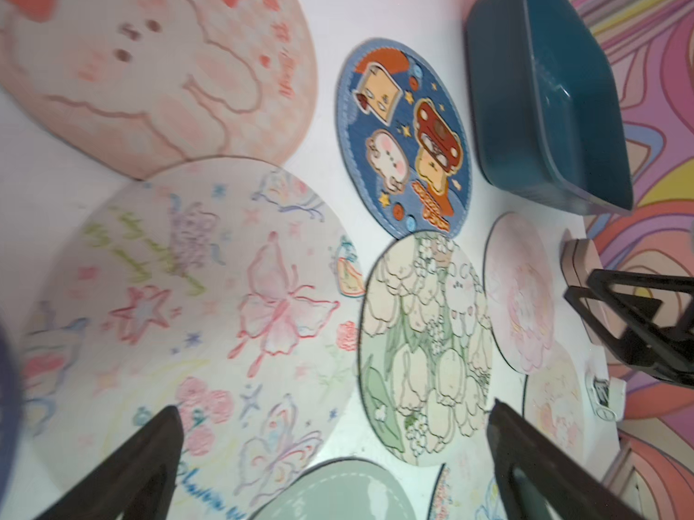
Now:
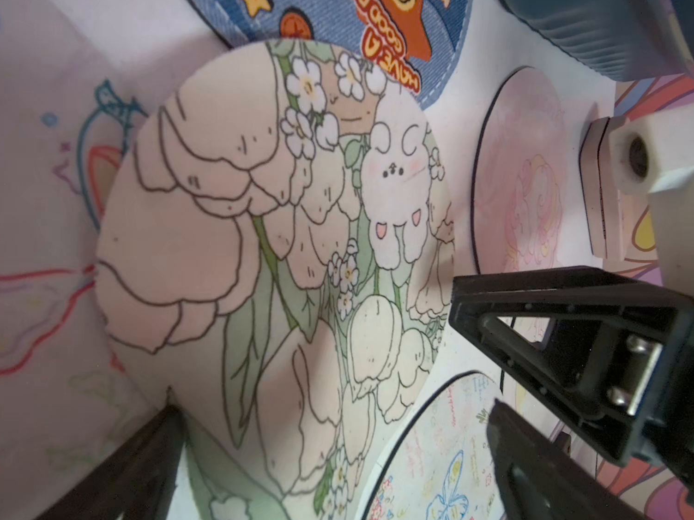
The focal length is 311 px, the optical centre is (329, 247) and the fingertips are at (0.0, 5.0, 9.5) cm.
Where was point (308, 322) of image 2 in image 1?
[413, 344]
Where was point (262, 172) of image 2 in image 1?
[405, 280]
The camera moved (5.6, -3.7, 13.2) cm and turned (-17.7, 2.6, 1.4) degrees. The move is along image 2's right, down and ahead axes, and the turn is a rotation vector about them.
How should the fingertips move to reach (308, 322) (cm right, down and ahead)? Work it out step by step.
Same point in image 1: (413, 344)
Lens distortion: small, but non-square pixels can throw off triangulation
Depth by eye ≈ 11.8 cm
Right of the camera = (x - centre x) × depth / focal length = (308 - 329) × 11.8 / 311 = -0.8 cm
Down from the camera = (y - centre y) × depth / focal length = (322 - 247) × 11.8 / 311 = 2.8 cm
Offset = (right, down, depth) - fingertips = (-0.8, 2.8, 11.8) - (0.0, 5.0, 9.5) = (-0.8, -2.2, 2.3) cm
Would closing now pinch that exact spot? no
